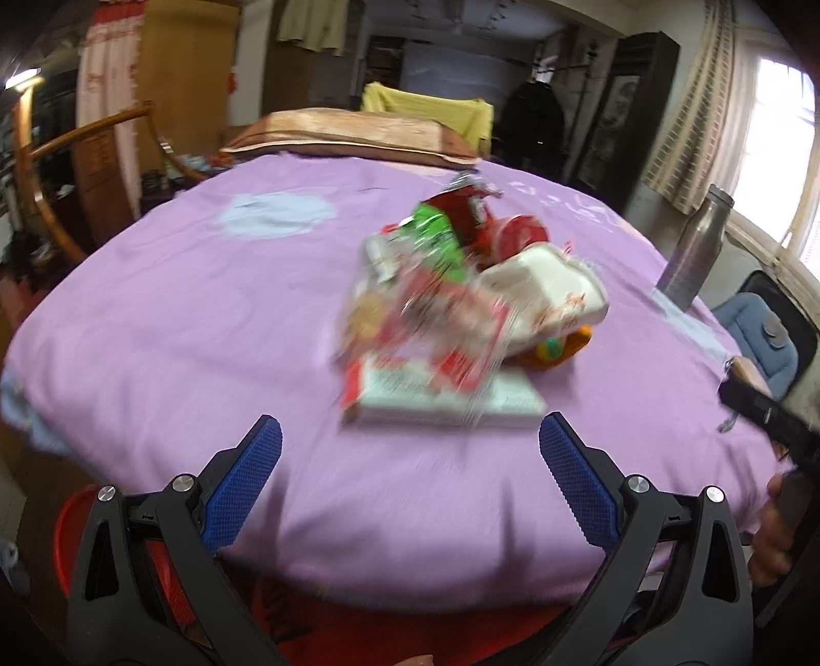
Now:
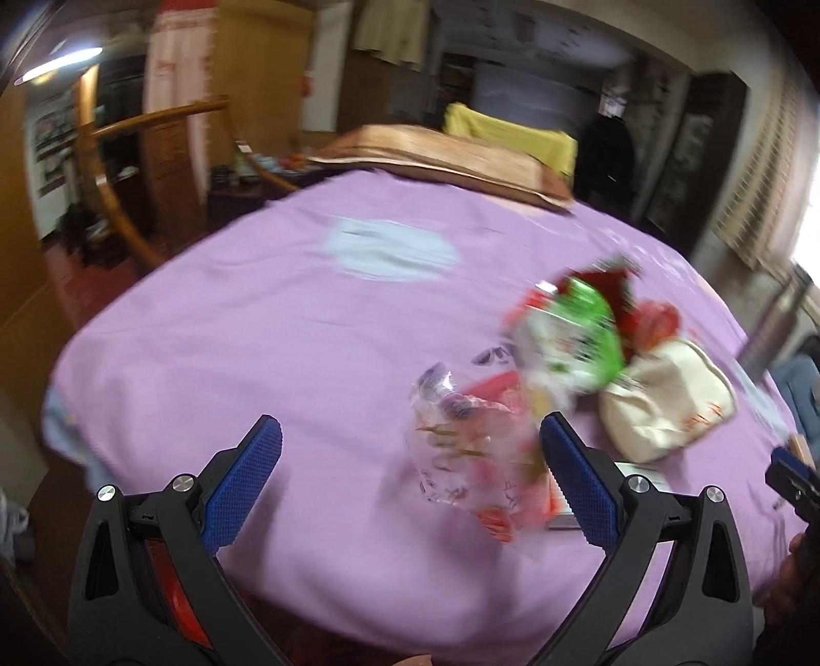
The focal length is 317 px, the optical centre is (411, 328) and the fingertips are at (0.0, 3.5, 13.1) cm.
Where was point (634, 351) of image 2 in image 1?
[492, 264]
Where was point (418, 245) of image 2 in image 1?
[302, 207]
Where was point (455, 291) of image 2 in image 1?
[328, 239]
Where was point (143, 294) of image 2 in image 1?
[69, 281]
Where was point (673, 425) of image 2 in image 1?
[525, 321]
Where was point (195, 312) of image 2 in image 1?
[107, 283]
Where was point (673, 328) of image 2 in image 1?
[536, 239]
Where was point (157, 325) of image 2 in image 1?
[79, 298]
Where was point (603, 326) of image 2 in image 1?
[443, 239]
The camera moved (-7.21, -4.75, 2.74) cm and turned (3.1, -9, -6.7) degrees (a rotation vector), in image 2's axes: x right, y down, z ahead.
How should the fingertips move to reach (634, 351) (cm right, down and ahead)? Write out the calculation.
Same point in image 1: (492, 264)
Lens distortion: too large to triangulate
Estimated depth ≈ 21.9 cm
Right of the camera ≈ 18.9 cm
Down from the camera ≈ 1.9 cm
From the fingertips = (right, down, depth) - fingertips = (18.9, 1.9, 21.9) - (0.0, 3.5, 13.1) = (18.9, -1.6, 8.8) cm
If I closed now, would that point be between the fingertips? no
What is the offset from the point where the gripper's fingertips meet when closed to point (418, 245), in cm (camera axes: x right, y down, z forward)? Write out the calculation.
Same point in image 1: (302, 207)
Lens distortion: too large to triangulate
Estimated depth ≈ 36.4 cm
Right of the camera ≈ 0.8 cm
Down from the camera ≈ -9.8 cm
From the fingertips = (right, down, depth) - fingertips = (0.8, -9.8, 36.4) - (0.0, 3.5, 13.1) = (0.8, -13.3, 23.3) cm
If I closed now, would that point be between the fingertips? no
